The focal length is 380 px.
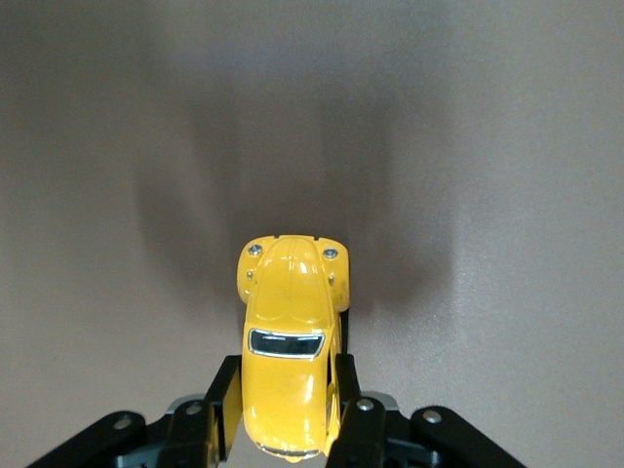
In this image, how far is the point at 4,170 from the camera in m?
0.185

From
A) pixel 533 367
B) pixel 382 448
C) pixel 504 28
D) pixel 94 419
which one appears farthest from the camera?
pixel 94 419

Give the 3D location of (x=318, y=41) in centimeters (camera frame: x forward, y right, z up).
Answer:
(15.3, 0.2, 7.9)

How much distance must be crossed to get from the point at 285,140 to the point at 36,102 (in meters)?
0.121

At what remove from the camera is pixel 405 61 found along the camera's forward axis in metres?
0.150

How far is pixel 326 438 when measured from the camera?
0.485 ft

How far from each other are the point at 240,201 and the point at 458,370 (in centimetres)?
12.5

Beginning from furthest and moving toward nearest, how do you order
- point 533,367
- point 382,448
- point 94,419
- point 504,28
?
point 94,419
point 533,367
point 504,28
point 382,448

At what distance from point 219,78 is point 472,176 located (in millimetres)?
114

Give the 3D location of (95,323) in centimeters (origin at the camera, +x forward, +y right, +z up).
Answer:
(19.5, -11.4, -4.6)

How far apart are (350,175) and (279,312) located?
6.4cm

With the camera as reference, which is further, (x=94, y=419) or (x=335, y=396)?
(x=94, y=419)

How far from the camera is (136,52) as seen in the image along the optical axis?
0.165 meters

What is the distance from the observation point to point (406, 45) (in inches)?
5.85

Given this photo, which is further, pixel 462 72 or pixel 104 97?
pixel 104 97

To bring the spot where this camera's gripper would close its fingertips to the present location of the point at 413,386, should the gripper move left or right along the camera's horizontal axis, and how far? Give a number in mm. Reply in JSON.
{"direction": "right", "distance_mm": 57}

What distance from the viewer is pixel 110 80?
0.555 ft

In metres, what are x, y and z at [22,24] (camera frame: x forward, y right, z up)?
(0.170, -0.132, 0.096)

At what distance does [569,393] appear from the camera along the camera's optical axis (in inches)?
6.43

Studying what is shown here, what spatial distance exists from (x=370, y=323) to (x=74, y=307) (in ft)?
0.499

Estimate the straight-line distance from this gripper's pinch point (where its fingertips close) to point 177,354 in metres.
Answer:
0.064

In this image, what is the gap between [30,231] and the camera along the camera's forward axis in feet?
0.625

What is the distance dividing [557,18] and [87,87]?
0.649 ft

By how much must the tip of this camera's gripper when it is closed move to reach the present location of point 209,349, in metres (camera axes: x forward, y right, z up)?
(0.023, -0.042, 0.003)

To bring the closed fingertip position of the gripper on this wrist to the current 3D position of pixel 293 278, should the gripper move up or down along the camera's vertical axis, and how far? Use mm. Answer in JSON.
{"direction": "up", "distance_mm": 43}

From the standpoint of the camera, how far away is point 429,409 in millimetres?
110
